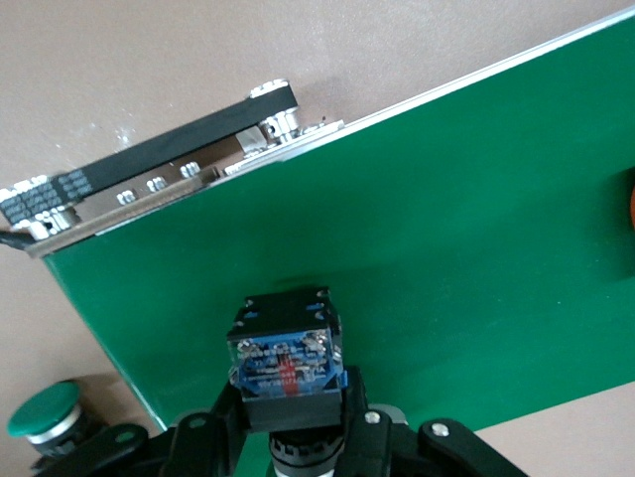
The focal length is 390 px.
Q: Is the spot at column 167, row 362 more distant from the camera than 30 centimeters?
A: No
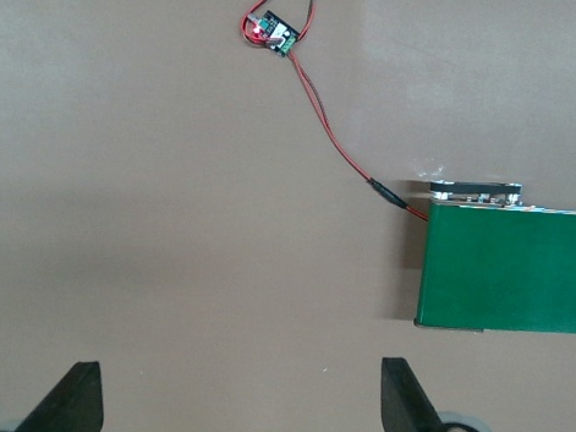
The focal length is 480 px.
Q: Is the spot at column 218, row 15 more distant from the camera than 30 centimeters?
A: Yes
